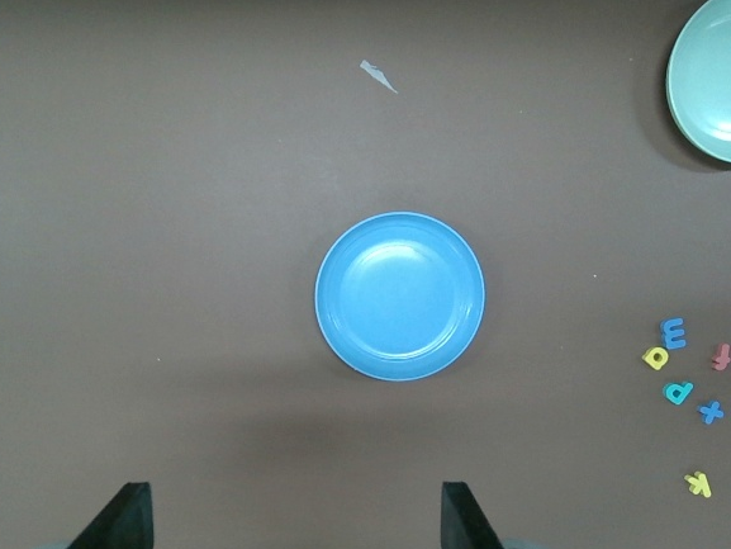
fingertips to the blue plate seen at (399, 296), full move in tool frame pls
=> 3.7 in right, 1.5 in up and 16.8 in forward.
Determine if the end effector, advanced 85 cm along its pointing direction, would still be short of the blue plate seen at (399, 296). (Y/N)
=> N.
